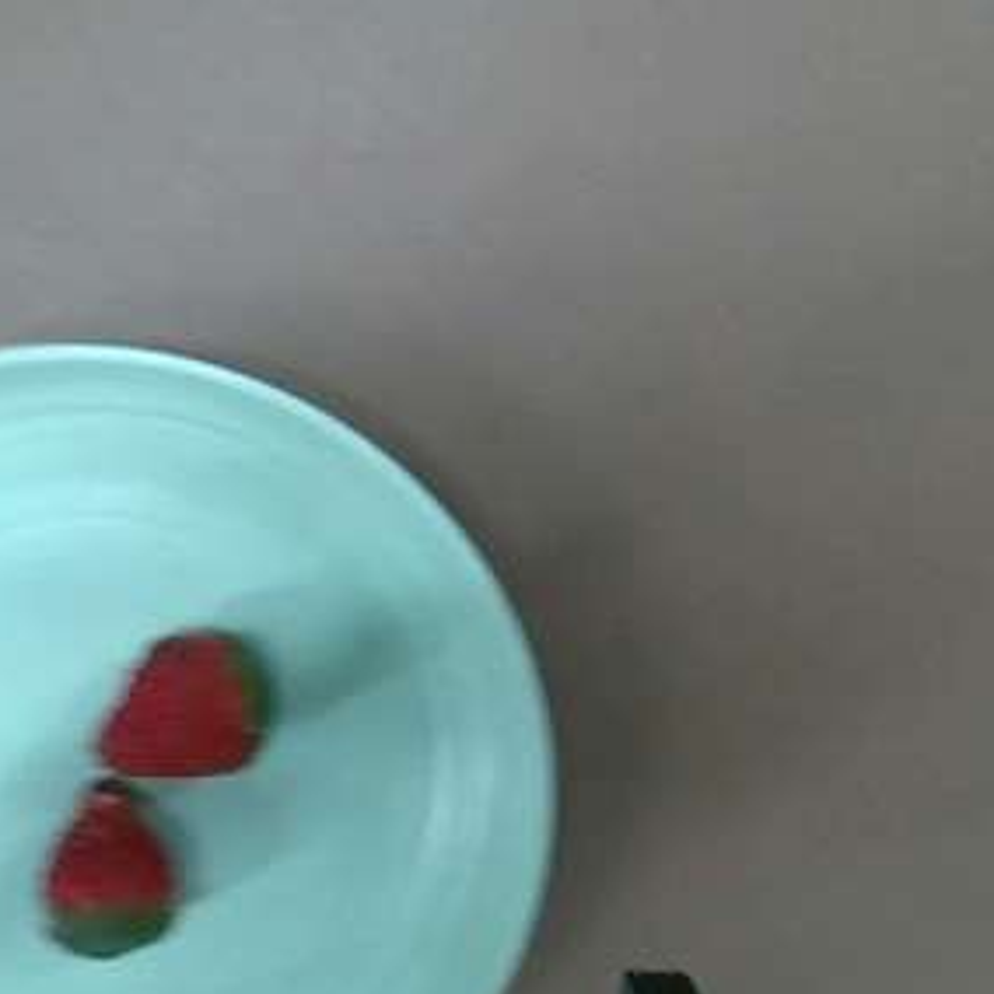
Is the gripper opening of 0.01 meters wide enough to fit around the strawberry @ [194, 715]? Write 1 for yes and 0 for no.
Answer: 0
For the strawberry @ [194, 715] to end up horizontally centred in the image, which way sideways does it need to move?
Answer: right
